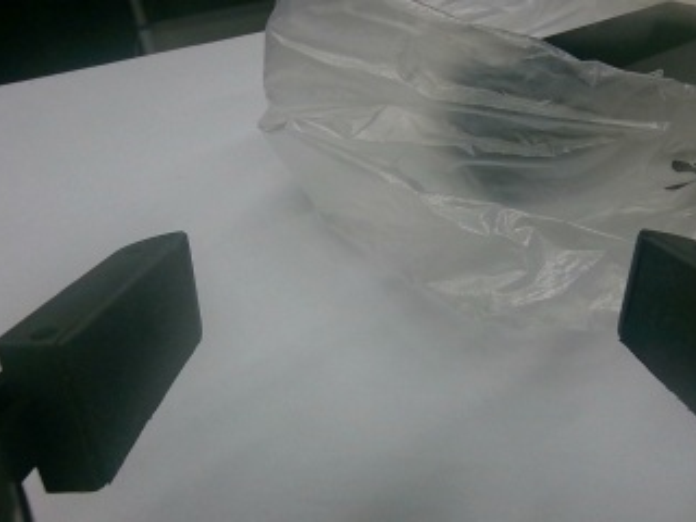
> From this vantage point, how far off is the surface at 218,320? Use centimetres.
approximately 17.8 cm
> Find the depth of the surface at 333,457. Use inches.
approximately 5.3 in
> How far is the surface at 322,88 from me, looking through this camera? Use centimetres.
approximately 19.2 cm
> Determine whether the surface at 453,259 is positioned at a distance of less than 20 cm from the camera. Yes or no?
yes
